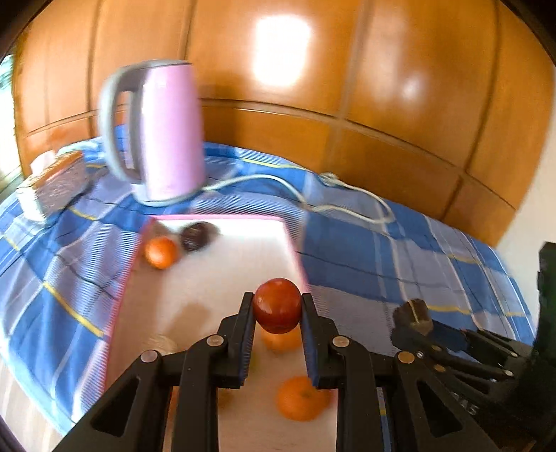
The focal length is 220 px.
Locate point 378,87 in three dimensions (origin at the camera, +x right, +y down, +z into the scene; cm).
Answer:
(21.5, -30.4, 36.8)

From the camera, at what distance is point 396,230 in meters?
0.39

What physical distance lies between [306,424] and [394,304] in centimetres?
19.8

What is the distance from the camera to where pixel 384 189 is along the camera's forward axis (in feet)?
1.65

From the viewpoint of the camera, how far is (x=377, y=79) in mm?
357

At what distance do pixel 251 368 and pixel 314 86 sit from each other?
49.5 centimetres

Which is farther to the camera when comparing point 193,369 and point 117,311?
point 117,311

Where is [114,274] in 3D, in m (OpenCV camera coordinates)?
(-0.200, 0.055, 0.208)

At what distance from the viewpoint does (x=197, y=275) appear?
0.766 ft

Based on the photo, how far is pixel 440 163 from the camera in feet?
1.42

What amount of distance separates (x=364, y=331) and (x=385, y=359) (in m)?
0.17

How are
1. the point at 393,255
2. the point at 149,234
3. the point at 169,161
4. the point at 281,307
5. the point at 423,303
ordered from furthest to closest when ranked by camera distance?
the point at 393,255 > the point at 169,161 > the point at 149,234 > the point at 423,303 > the point at 281,307

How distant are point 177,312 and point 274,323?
14.0cm

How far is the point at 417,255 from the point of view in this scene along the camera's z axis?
35.0cm

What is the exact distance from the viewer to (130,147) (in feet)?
0.84

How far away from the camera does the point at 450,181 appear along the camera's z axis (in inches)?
17.75

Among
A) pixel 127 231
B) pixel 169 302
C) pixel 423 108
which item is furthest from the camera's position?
pixel 423 108

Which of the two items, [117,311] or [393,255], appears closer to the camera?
[117,311]

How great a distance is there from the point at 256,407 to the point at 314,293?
149mm

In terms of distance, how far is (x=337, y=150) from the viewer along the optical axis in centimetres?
47.1

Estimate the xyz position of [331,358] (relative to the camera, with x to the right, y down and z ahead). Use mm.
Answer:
(20, 48, 68)

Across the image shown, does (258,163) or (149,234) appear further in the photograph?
(258,163)

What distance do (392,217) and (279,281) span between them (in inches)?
15.44
